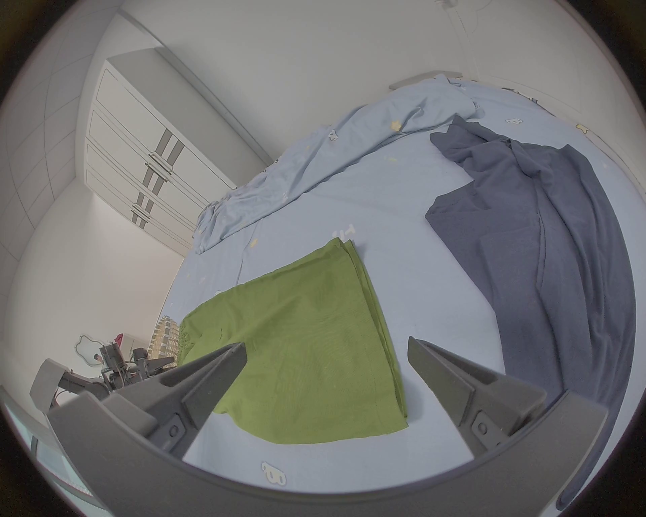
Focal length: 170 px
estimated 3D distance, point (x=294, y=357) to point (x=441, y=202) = 314 mm
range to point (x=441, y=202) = 227 mm
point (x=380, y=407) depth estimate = 137 mm
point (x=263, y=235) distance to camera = 496 mm
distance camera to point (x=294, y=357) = 218 mm
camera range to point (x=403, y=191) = 291 mm
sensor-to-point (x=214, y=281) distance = 528 mm
